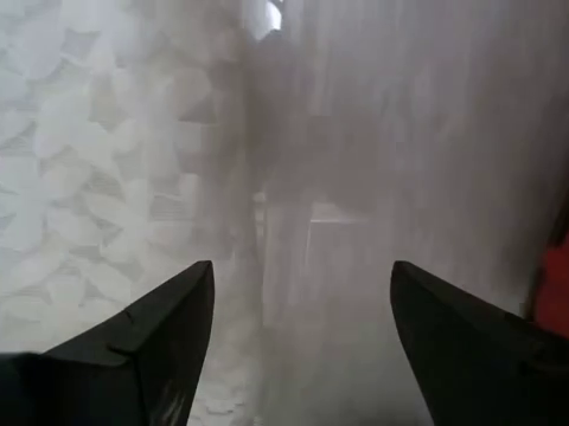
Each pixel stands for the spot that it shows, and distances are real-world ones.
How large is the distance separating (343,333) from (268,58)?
11.9cm

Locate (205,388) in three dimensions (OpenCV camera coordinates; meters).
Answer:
(-0.035, 0.078, 0.168)

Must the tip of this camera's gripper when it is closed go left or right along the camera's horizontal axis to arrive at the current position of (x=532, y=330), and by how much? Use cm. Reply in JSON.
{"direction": "right", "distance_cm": 3.8}

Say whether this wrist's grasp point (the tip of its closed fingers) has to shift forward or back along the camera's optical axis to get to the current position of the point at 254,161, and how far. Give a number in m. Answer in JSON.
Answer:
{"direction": "forward", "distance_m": 0.031}

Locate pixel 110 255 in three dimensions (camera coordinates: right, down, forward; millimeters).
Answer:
(-65, 16, 140)

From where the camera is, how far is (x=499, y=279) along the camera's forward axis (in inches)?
7.11

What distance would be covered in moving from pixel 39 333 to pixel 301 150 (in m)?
0.12

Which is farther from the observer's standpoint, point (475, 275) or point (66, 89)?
point (475, 275)

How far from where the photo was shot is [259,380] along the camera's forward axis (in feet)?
0.57

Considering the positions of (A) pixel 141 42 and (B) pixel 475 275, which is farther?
(B) pixel 475 275

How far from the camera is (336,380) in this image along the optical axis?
18.1 centimetres

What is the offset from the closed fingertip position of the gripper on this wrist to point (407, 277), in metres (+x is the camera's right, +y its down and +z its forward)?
(0.025, -0.003, -0.015)

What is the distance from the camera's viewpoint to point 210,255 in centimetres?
14.9

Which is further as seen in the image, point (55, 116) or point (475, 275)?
point (475, 275)

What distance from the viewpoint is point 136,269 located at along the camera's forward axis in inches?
5.66

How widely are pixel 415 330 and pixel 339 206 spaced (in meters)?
0.07

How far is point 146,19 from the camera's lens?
119mm

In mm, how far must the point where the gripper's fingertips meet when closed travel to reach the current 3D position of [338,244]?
52

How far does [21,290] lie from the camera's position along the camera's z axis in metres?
0.14

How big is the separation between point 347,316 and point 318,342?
1.8cm

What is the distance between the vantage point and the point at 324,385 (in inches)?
7.12

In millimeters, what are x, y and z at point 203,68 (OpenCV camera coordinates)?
(-27, -49, 127)

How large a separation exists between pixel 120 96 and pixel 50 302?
0.269 feet

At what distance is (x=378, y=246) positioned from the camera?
16.2cm
